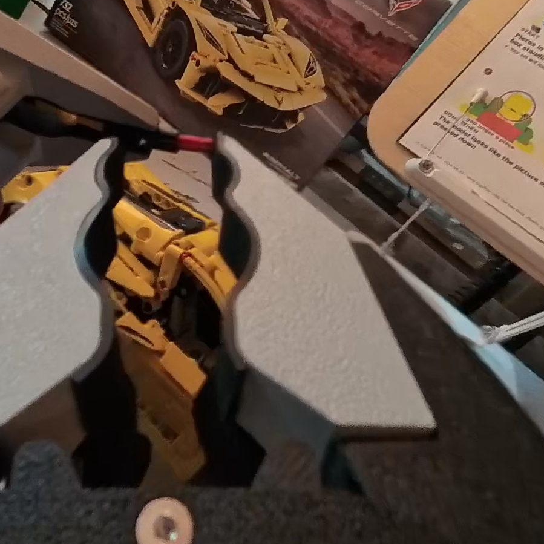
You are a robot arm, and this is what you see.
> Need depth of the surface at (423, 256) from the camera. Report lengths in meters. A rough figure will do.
Around 3.65 m.
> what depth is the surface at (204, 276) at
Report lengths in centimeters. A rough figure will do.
It's 23 cm away.
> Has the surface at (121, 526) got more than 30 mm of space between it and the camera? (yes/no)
yes
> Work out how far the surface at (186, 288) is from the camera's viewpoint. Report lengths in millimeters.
Close to 244 mm.
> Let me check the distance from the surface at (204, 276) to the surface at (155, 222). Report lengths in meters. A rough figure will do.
roughly 0.04 m
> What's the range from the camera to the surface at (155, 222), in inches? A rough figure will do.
It's roughly 10 in from the lens.
